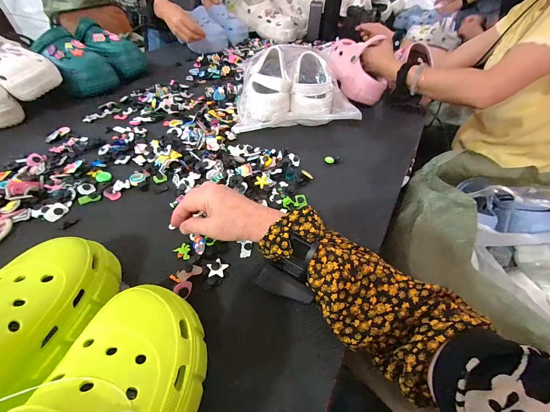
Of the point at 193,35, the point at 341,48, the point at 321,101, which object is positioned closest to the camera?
the point at 321,101

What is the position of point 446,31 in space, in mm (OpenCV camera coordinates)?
(933, -946, 1324)

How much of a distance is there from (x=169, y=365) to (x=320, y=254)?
6.93 inches

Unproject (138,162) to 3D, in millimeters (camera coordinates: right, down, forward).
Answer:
(-265, -86, 474)

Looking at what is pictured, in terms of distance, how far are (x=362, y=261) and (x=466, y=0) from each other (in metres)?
2.300

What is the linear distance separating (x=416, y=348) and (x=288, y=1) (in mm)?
1268

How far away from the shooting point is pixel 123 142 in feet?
1.702

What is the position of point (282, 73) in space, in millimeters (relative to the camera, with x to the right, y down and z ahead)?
(18, -319, 587)

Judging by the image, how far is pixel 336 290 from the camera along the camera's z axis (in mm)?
261

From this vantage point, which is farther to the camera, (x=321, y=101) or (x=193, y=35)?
(x=193, y=35)

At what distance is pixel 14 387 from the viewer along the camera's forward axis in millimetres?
195

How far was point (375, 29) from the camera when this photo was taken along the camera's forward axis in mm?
944

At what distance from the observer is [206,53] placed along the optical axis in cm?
87.2

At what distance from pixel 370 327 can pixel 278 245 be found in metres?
0.126

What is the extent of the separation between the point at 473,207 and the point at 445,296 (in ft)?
0.825

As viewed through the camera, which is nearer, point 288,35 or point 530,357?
point 530,357

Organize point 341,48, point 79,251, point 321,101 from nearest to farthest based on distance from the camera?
point 79,251
point 321,101
point 341,48

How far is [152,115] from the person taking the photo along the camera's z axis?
0.586 meters

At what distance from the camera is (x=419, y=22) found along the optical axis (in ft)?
5.176

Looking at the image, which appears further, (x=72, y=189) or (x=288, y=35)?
(x=288, y=35)

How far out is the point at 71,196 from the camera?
1.340 feet

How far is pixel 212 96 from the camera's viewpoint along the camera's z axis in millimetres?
651

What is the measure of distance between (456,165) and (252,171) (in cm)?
40.6
